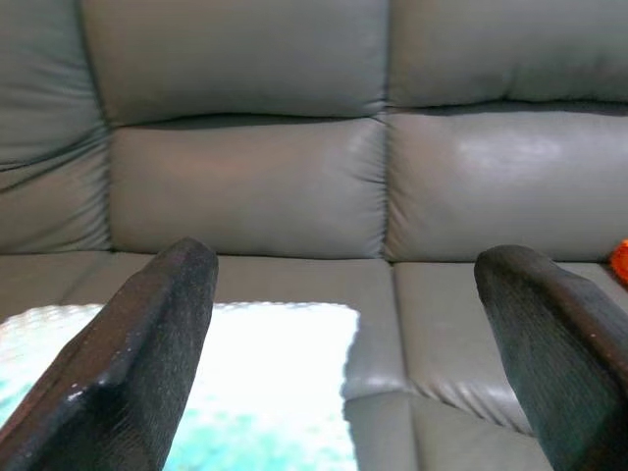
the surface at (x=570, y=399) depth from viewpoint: 7 cm
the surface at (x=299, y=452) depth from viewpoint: 35 cm
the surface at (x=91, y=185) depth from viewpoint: 87 cm
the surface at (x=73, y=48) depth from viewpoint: 81 cm
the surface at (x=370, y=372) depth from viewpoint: 55 cm
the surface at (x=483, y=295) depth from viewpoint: 10 cm
